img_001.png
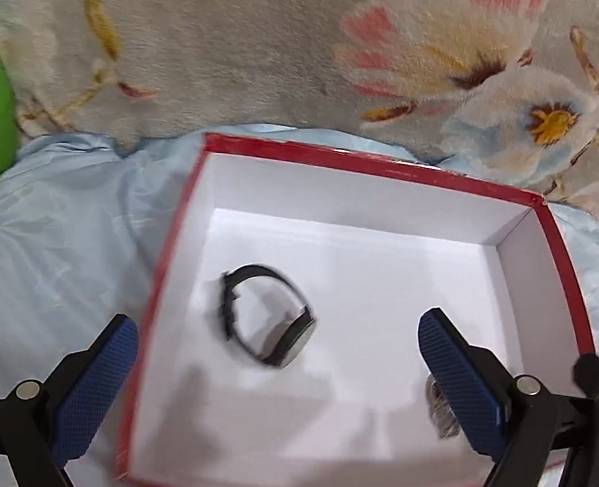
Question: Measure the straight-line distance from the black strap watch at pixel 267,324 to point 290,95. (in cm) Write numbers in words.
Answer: twenty-one centimetres

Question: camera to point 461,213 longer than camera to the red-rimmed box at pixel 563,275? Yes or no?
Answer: yes

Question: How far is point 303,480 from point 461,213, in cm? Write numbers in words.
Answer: twenty-seven centimetres

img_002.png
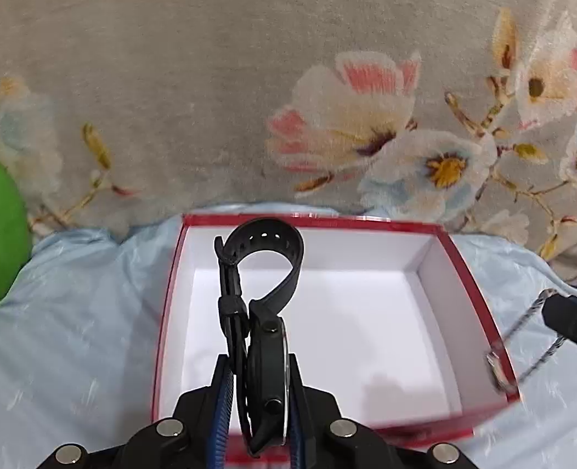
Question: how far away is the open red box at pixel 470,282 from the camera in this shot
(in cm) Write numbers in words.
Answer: thirty-five centimetres

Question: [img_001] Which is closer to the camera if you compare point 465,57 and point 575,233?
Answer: point 465,57

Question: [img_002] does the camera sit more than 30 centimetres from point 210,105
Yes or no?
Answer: yes

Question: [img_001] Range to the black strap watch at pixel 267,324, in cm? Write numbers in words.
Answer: twenty-eight centimetres

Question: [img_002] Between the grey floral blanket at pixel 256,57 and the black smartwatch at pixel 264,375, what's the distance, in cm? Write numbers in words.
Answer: thirty-three centimetres

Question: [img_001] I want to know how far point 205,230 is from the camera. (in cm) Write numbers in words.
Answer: thirty-one centimetres

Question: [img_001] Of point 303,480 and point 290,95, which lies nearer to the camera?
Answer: point 303,480

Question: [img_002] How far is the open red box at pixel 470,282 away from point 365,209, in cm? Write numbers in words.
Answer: twenty-one centimetres

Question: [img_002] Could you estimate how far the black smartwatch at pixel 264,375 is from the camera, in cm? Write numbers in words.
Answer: nine centimetres

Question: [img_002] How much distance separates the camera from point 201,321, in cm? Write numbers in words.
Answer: thirty-seven centimetres

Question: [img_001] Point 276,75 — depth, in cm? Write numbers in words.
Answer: thirty centimetres

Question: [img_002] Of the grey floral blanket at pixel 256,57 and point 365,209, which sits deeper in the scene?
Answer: point 365,209

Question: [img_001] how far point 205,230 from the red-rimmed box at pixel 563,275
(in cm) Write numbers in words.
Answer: thirty-three centimetres

